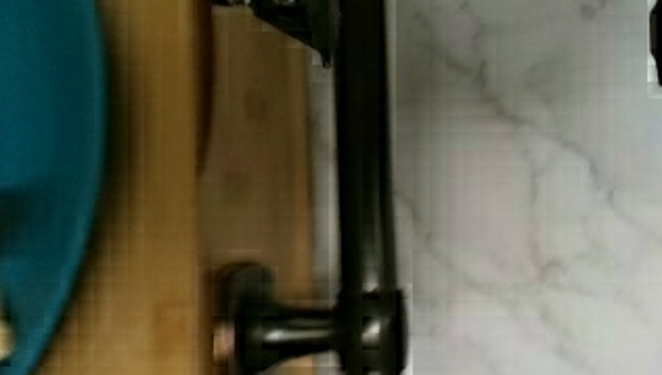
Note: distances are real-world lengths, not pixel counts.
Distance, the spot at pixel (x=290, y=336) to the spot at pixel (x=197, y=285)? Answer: 4.1 cm.
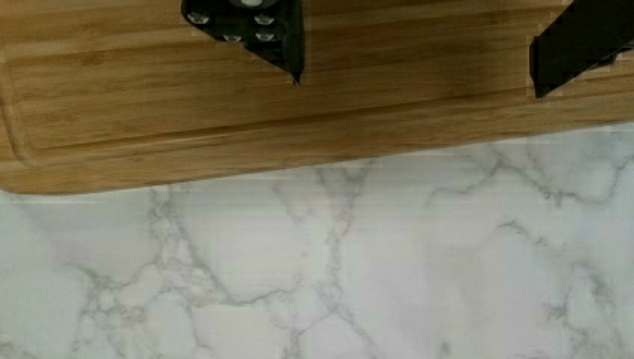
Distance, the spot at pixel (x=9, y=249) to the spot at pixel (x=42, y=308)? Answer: 3.6 cm.
